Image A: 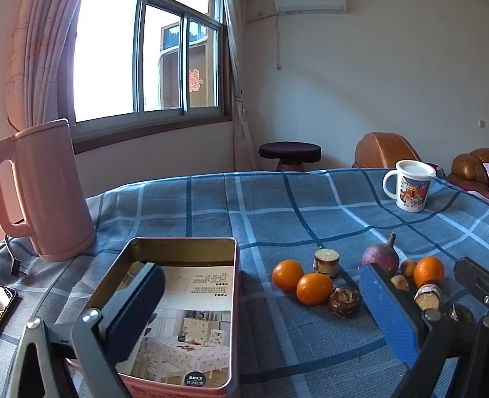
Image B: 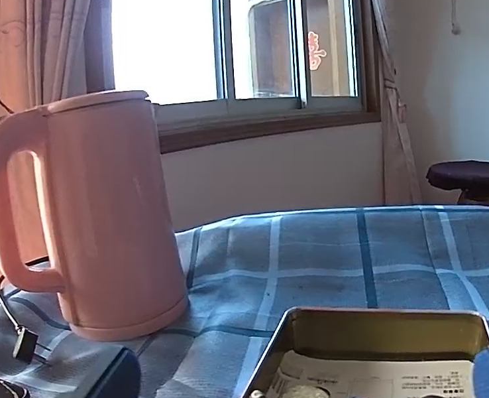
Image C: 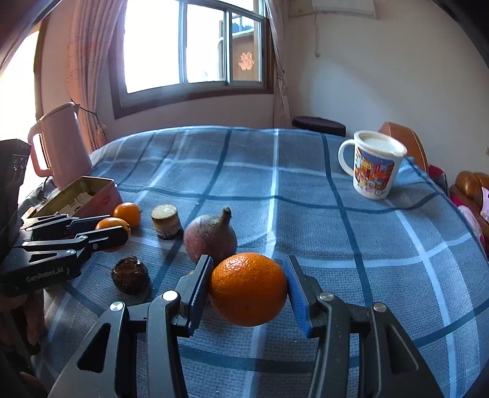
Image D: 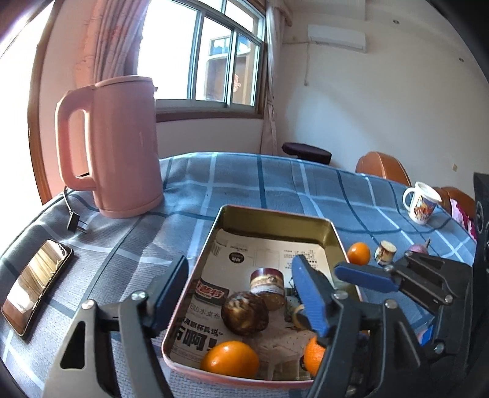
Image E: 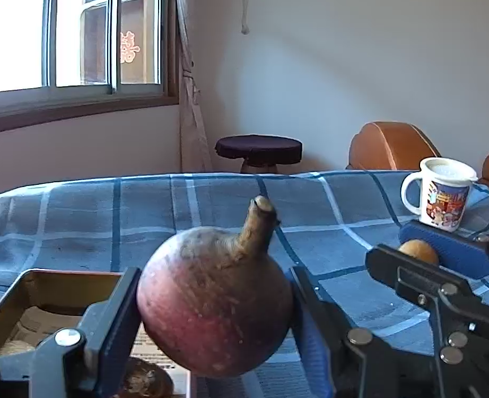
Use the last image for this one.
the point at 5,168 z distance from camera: 977 mm.
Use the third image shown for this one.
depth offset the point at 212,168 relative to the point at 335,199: 71 mm.
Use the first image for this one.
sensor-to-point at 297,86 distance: 2302 mm.
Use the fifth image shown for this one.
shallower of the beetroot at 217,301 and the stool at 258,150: The beetroot.
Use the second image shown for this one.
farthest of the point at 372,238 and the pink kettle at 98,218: The point at 372,238.
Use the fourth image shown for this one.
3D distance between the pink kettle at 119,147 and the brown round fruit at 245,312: 273 mm.
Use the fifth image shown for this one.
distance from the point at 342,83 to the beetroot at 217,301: 2522 mm.
